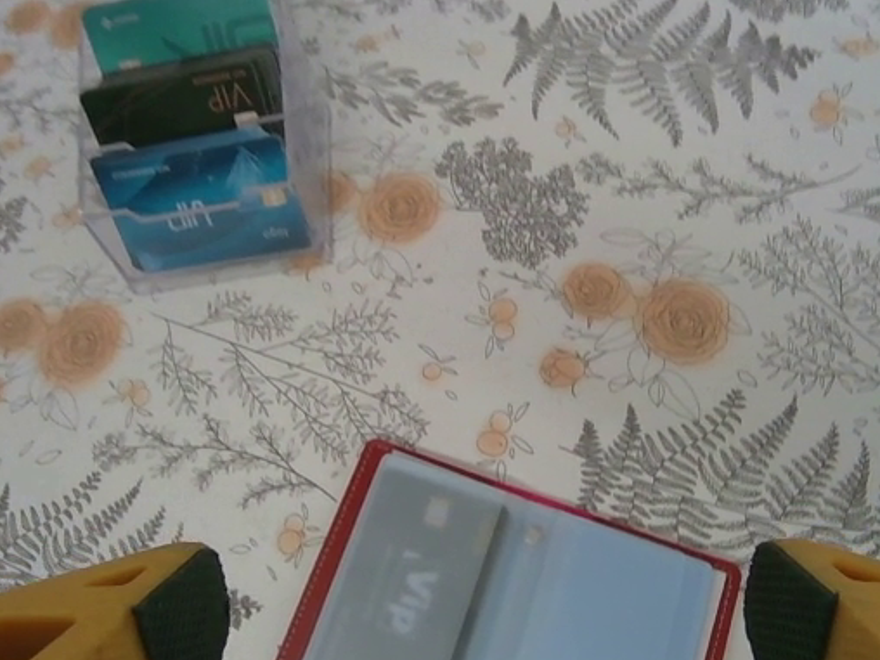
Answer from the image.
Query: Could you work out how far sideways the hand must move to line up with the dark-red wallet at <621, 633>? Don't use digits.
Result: Right: five centimetres.
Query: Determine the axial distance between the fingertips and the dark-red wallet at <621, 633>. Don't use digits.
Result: Eleven centimetres.
